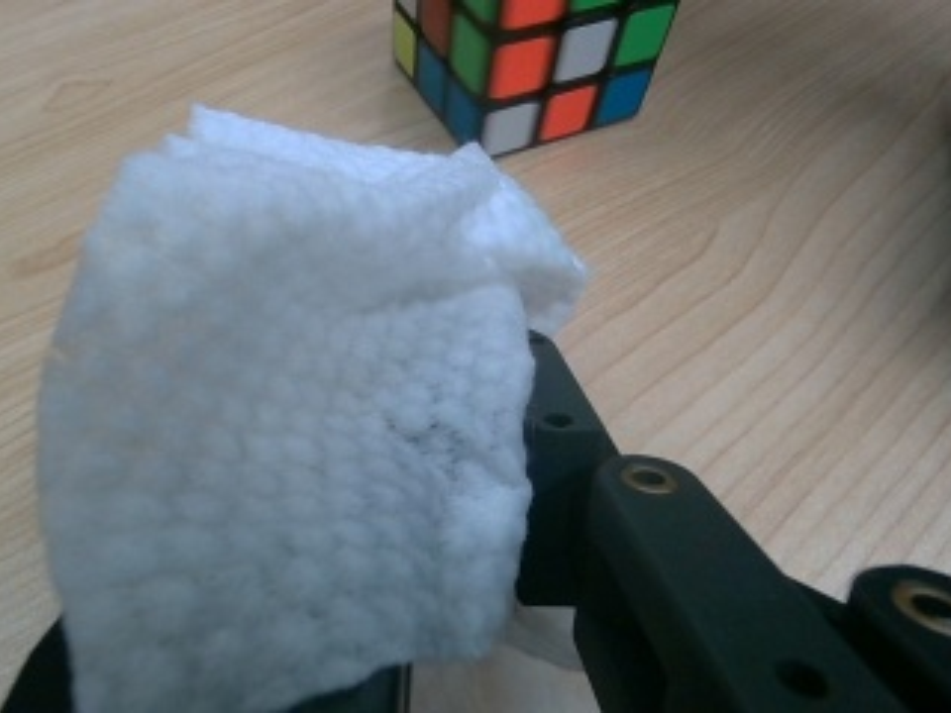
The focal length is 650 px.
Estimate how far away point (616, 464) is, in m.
0.073
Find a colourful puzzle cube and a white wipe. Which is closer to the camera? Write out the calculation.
Colourful puzzle cube: pixel (527, 69), depth ≈ 15.9 cm
White wipe: pixel (322, 274), depth ≈ 6.9 cm
Comparison: 6.9 < 15.9
Closer: white wipe
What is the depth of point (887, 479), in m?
0.132
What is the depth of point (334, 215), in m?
0.069
